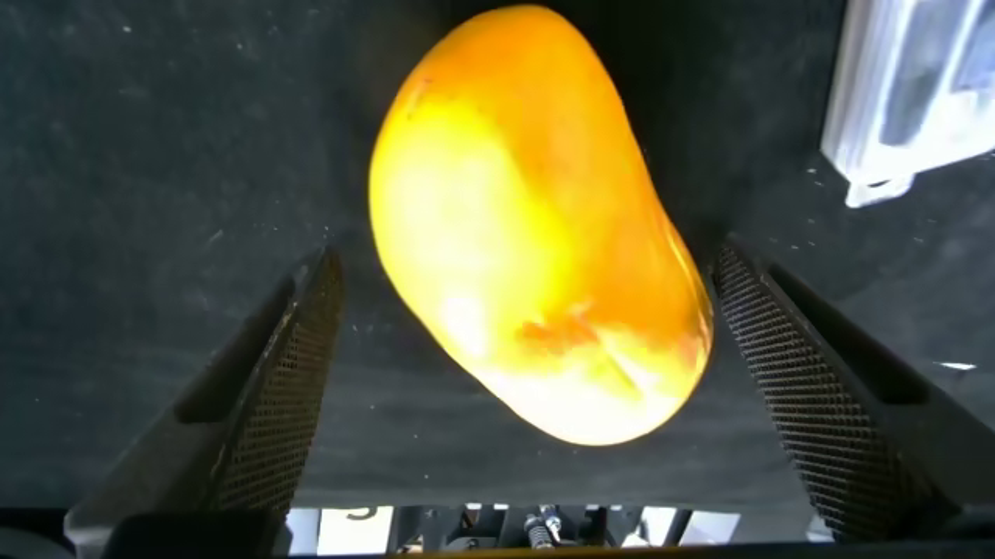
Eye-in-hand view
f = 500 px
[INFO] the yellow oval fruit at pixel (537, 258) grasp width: 49 mm
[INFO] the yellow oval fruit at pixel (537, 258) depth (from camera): 81 mm
